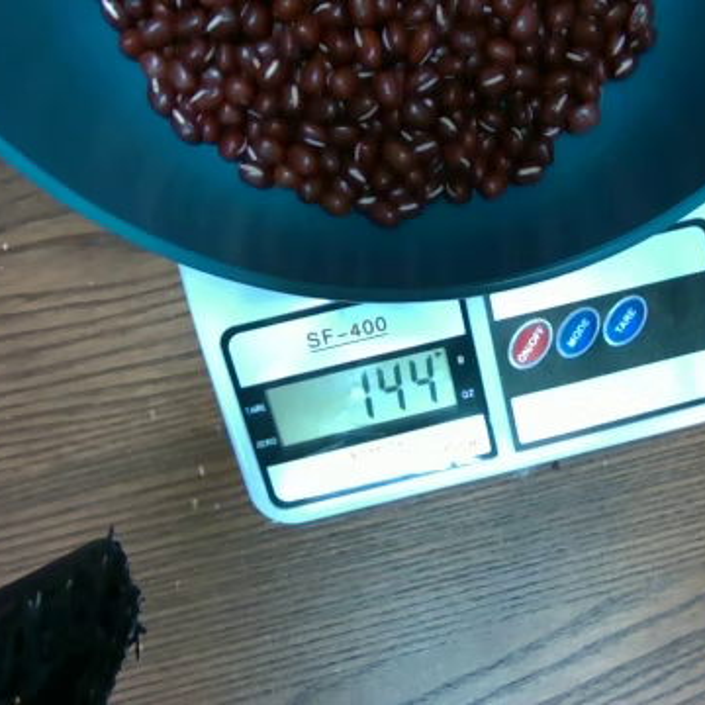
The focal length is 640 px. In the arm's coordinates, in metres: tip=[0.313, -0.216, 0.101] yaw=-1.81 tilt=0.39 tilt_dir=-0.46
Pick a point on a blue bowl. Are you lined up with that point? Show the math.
Blue bowl: at (20, 59)
Where the gripper would land: (415, 443)
Error right in the picture ≈ -0.073 m
Error up in the picture ≈ 0.083 m
Picture right, in the arm's axes = (cos(yaw), sin(yaw)) = (cos(-1.81), sin(-1.81)) = (-0.237, -0.972)
Picture up, in the arm's axes = (-sin(yaw), cos(yaw)) = (0.972, -0.237)
Move = error right · picture right + error up · picture up = -0.073 · (-0.237, -0.972) + 0.083 · (0.972, -0.237) = (0.098, 0.051) m
New position = tip + move = (0.313, -0.216) + (0.098, 0.051) = (0.411, -0.165) m
Distance to move = √(0.098² + 0.051²) = 0.110 m
Lined up (within 0.02 m)? 0.110 ≥ 0.02, so no
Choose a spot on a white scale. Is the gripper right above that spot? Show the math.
White scale: at (394, 400)
Where the gripper would land: (415, 443)
Error right in the picture ≈ -0.006 m
Error up in the picture ≈ 0.014 m
Picture right, in the arm's axes = (cos(yaw), sin(yaw)) = (cos(-1.81), sin(-1.81)) = (-0.237, -0.972)
Picture up, in the arm's axes = (-sin(yaw), cos(yaw)) = (0.972, -0.237)
Move = error right · picture right + error up · picture up = -0.006 · (-0.237, -0.972) + 0.014 · (0.972, -0.237) = (0.015, 0.003) m
New position = tip + move = (0.313, -0.216) + (0.015, 0.003) = (0.328, -0.213) m
Distance to move = √(0.015² + 0.003²) = 0.015 m
Lined up (within 0.02 m)? 0.015 < 0.02, so yes
